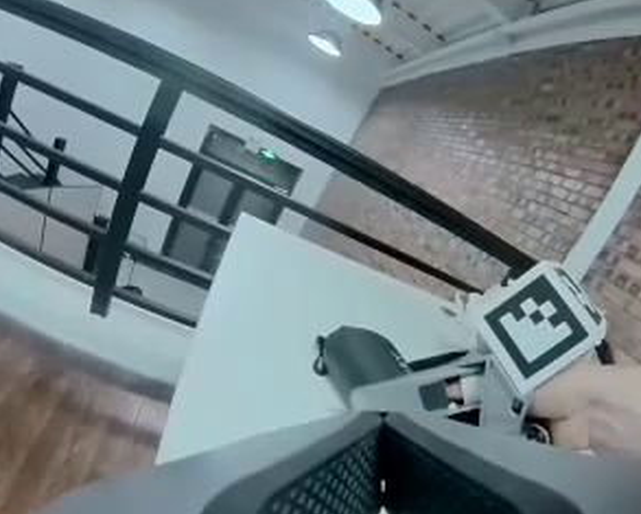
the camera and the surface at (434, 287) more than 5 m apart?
no
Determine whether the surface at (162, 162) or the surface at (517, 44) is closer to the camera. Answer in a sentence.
Pretty sure it's the surface at (517, 44).
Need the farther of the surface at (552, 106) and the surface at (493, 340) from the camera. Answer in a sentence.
That's the surface at (552, 106).
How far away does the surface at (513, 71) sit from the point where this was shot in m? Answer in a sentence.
It's about 2.01 m away.
